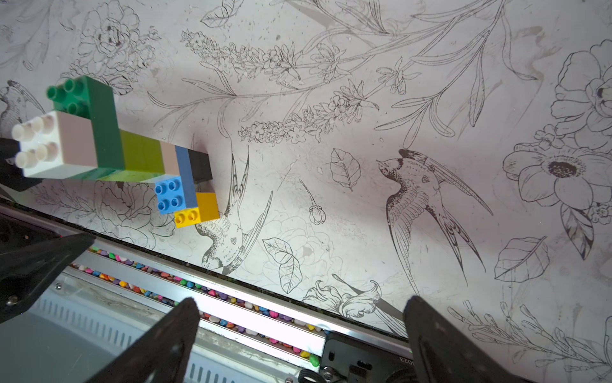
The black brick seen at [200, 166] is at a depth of 26.2 centimetres.
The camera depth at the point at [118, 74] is 31.0 centimetres.
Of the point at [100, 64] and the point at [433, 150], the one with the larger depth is the point at [100, 64].
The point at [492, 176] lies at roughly 22.4 centimetres from the camera.
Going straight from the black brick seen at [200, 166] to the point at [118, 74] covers 19.6 centimetres.
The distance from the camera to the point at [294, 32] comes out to 26.5 centimetres.
